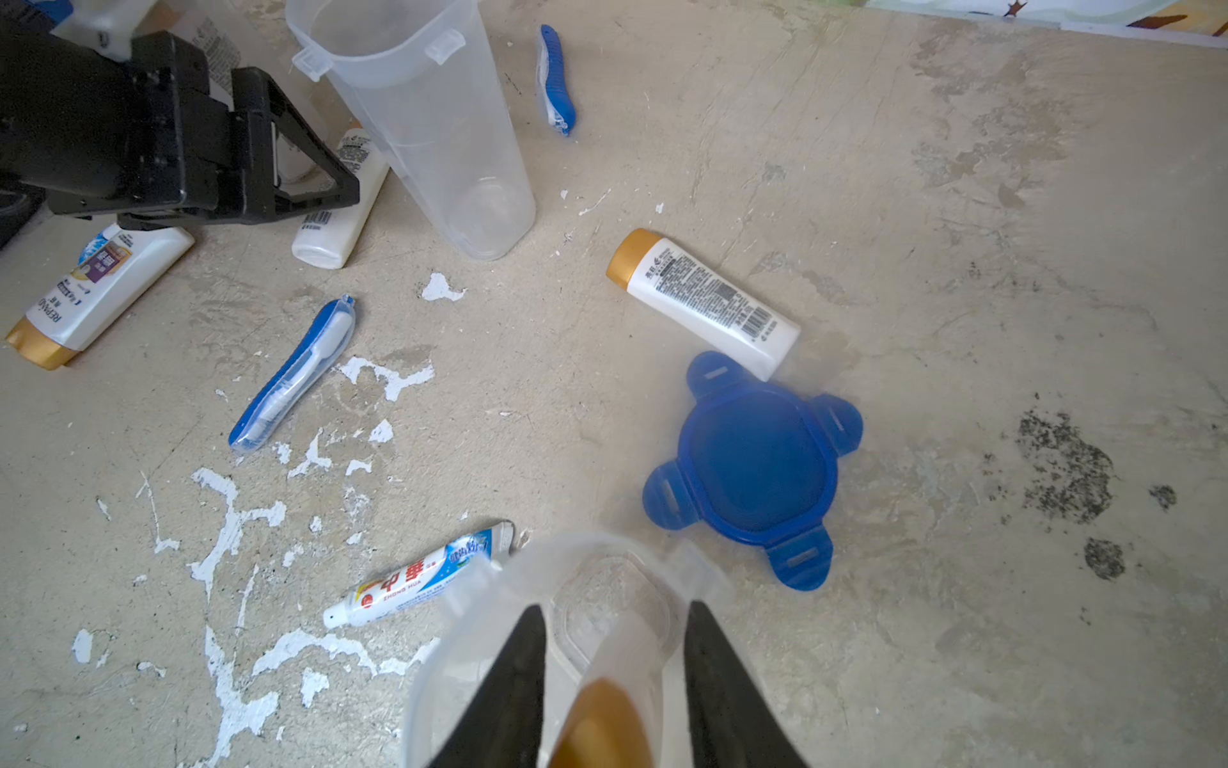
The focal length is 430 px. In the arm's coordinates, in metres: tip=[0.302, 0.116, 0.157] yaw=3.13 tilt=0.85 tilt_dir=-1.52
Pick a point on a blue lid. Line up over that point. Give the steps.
Blue lid: pixel (754, 466)
Going straight down, the gripper lands at: (632, 596)
Offset right in the image ~ 0.069 m
Offset up in the image ~ 0.062 m
Image right, in the arm's axes = (cos(yaw), sin(yaw)) = (cos(3.13), sin(3.13)) = (-1.000, 0.012)
Image up, in the arm's axes = (-sin(yaw), cos(yaw)) = (-0.012, -1.000)
Move = offset right * image right + offset up * image up = 0.069 * (-1.000, 0.012) + 0.062 * (-0.012, -1.000) = (-0.070, -0.061) m
Target = tip + move = (0.302, 0.116) + (-0.070, -0.061) = (0.232, 0.055) m
Distance to move = sqrt((-0.070)**2 + (-0.061)**2) = 0.093 m
Lined up before the move (within 0.02 m)? 0.093 >= 0.02, so no
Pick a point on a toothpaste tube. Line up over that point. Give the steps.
Toothpaste tube: pixel (418, 585)
Going straight down, the gripper lands at: (632, 596)
Offset right in the image ~ -0.110 m
Offset up in the image ~ 0.004 m
Image right, in the arm's axes = (cos(yaw), sin(yaw)) = (cos(3.13), sin(3.13)) = (-1.000, 0.012)
Image up, in the arm's axes = (-sin(yaw), cos(yaw)) = (-0.012, -1.000)
Move = offset right * image right + offset up * image up = -0.110 * (-1.000, 0.012) + 0.004 * (-0.012, -1.000) = (0.110, -0.005) m
Target = tip + move = (0.302, 0.116) + (0.110, -0.005) = (0.412, 0.111) m
Distance to move = sqrt(0.110**2 + (-0.005)**2) = 0.110 m
Lined up before the move (within 0.02 m)? 0.110 >= 0.02, so no
